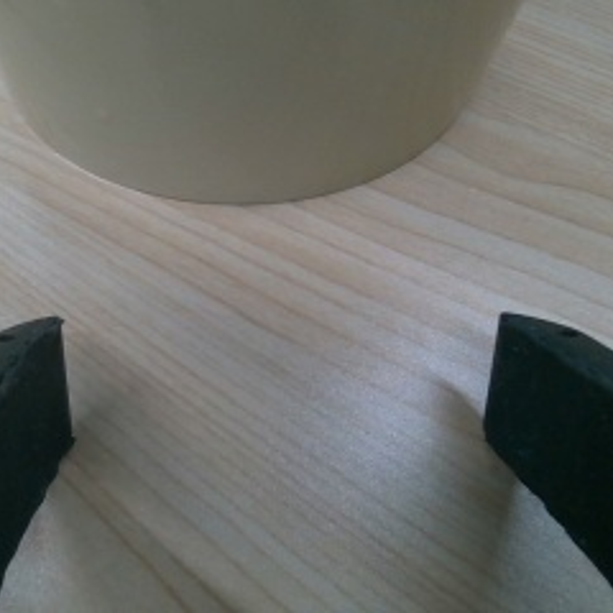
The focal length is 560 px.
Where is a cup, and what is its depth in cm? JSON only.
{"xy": [215, 100], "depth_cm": 10.1}
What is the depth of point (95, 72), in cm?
10.1
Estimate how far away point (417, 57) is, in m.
0.103
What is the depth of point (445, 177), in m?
0.132
